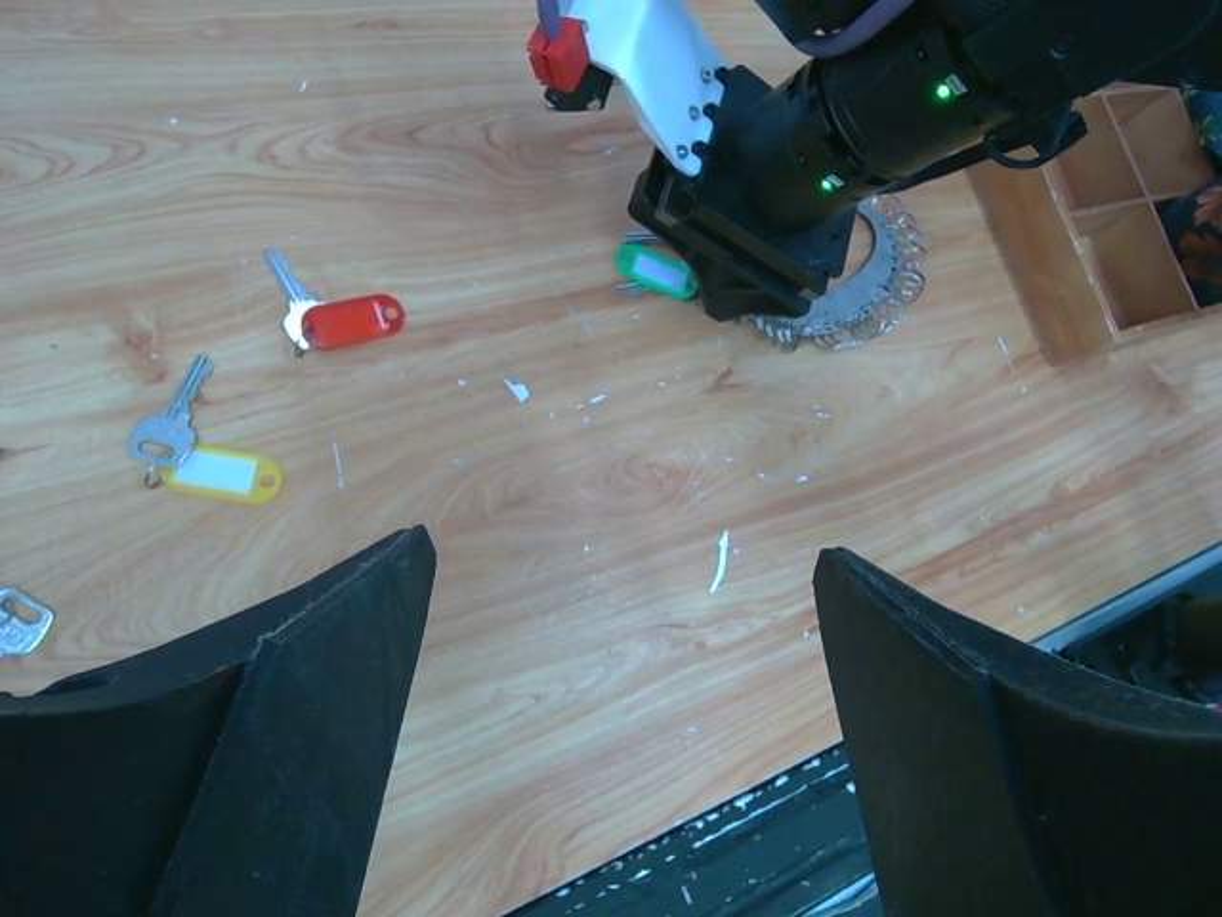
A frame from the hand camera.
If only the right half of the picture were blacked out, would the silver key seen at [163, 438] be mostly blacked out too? No.
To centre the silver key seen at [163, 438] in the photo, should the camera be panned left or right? Left.
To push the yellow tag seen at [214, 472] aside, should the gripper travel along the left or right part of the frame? Left.
